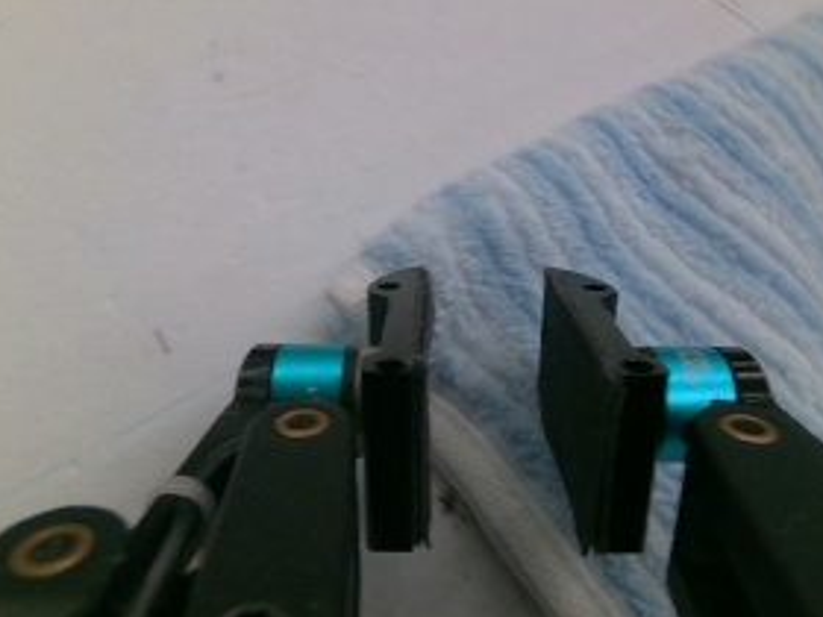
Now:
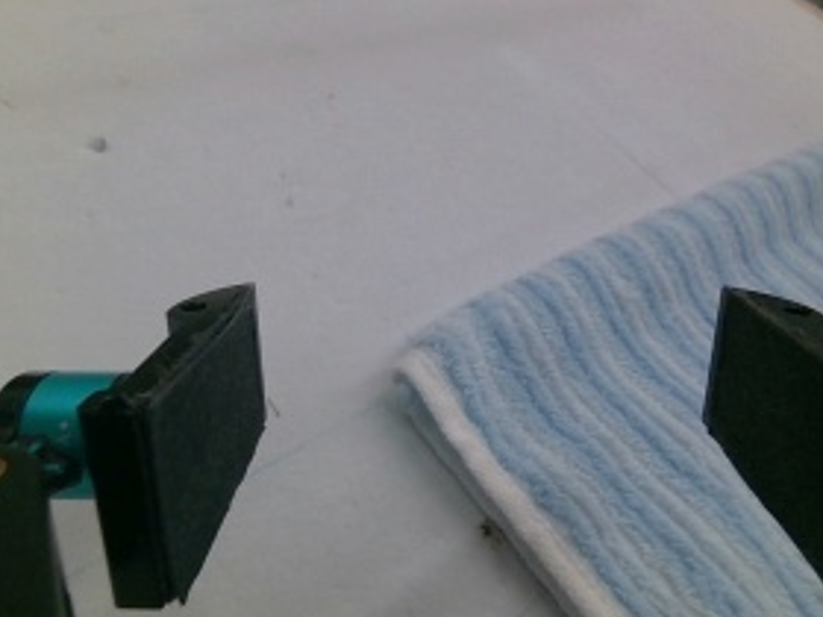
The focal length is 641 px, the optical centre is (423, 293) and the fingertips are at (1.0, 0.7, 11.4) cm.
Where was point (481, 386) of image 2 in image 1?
[450, 312]
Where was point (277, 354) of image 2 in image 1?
[178, 271]
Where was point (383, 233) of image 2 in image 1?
[340, 110]
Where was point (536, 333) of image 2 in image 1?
[540, 229]
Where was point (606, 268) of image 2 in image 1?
[648, 128]
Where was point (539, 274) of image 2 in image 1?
[548, 142]
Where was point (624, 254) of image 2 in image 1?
[676, 101]
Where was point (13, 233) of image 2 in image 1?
out of view
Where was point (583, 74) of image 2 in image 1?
out of view
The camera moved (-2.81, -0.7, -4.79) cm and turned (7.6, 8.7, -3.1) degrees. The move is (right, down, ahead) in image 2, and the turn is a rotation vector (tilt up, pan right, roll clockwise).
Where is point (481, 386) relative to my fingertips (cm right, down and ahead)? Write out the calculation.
Match in image 1: (450, 312)
Lens distortion: small
Without the rotation = (450, 312) rotated by (-7.6, -8.7, 3.1) degrees = (349, 397)
Shift in x = 349 - 481 = -132 px
Pixels from centre = 349 - 423 = -74 px
Depth = (focal length × move right - pixels from centre × move ahead) / shift = (641 × (-2.81) - (-74) × (-4.79)) / (-132) = (-1801.21 - 354.46) / (-132) = -2155.67 / (-132) = 16.3 cm
Right of the camera = (x - centre x) × depth / focal length = (481 - 423) × 16.3 / 641 = 1.5 cm
Down from the camera = (y - centre y) × depth / focal length = (386 - 293) × 16.3 / 641 = 2.4 cm
From the fingertips = (right, down, depth) - fingertips = (1.5, 2.4, 16.3) - (1.0, 0.7, 11.4) = (0.5, 1.7, 4.9) cm
Would the fingertips close on that exact spot? no
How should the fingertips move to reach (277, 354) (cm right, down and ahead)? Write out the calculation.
Match in image 1: (178, 271)
Lens distortion: small
Without the rotation = (178, 271) rotated by (-7.6, -8.7, 3.1) degrees = (57, 341)
Shift in x = 57 - 277 = -220 px
Pixels from centre = 57 - 423 = -366 px
Depth = (focal length × move right - pixels from centre × move ahead) / shift = (641 × (-2.81) - (-366) × (-4.79)) / (-220) = (-1801.21 - 1753.14) / (-220) = -3554.35 / (-220) = 16.2 cm
Right of the camera = (x - centre x) × depth / focal length = (277 - 423) × 16.2 / 641 = -3.7 cm
Down from the camera = (y - centre y) × depth / focal length = (354 - 293) × 16.2 / 641 = 1.5 cm
From the fingertips = (right, down, depth) - fingertips = (-3.7, 1.5, 16.2) - (1.0, 0.7, 11.4) = (-4.7, 0.8, 4.8) cm
Would the fingertips close on that exact spot? no
